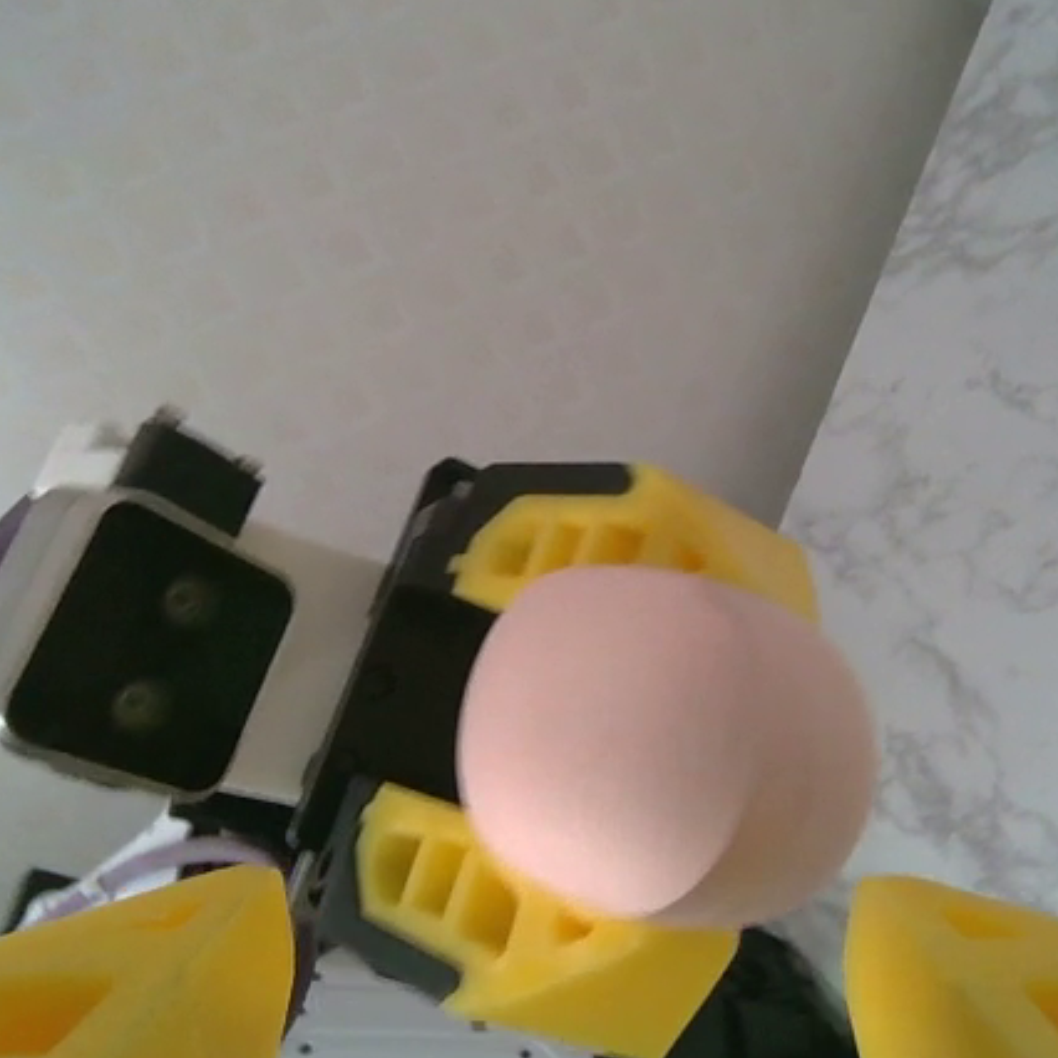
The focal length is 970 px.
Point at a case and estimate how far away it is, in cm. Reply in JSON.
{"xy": [651, 746], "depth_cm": 10.3}
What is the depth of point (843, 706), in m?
0.105
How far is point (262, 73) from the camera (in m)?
0.639
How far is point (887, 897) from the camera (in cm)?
8.3
